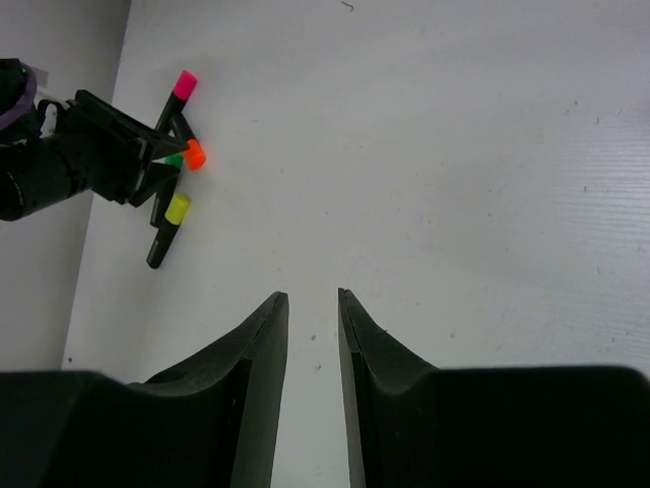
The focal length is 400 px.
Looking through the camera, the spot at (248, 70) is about 0.474 m away.
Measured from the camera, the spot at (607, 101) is 0.251 m away.
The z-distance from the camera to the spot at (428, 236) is 0.313 m.
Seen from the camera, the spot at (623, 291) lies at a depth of 0.235 m.
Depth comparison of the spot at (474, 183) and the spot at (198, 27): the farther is the spot at (198, 27).
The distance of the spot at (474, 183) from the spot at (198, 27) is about 0.468 m.
